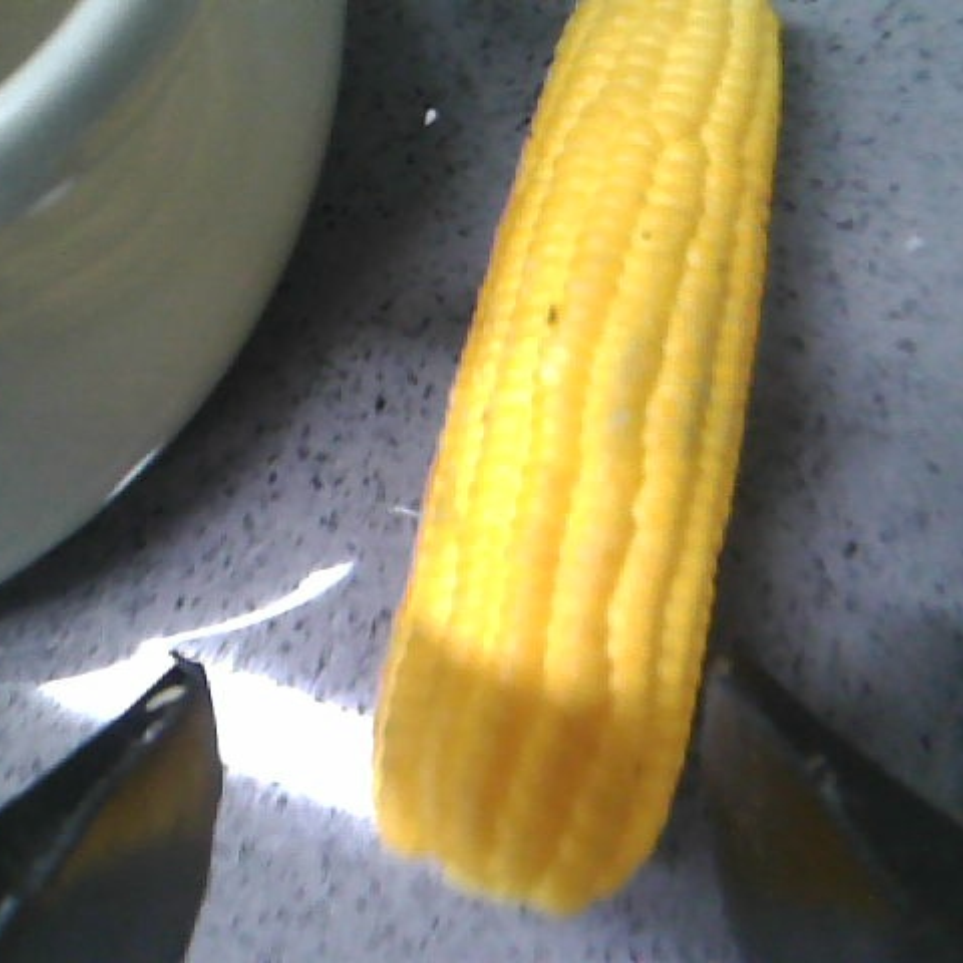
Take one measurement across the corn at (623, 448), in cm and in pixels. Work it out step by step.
Real span: about 4.7 cm
Endpoints: (450, 407), (737, 475)
Span in the image = sqrt((737 - 450)^2 + (475 - 407)^2) = 295 px
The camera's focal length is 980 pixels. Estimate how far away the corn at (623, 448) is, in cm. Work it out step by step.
Depth = focal length * real span / span in the image = 980 * 4.7 / 295 = 15.6 cm
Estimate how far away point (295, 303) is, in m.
0.214
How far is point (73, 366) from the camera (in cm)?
18.1
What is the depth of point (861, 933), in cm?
7.2
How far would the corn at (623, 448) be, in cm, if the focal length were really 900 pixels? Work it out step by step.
Depth = focal length * real span / span in the image = 900 * 4.7 / 295 = 14.3 cm
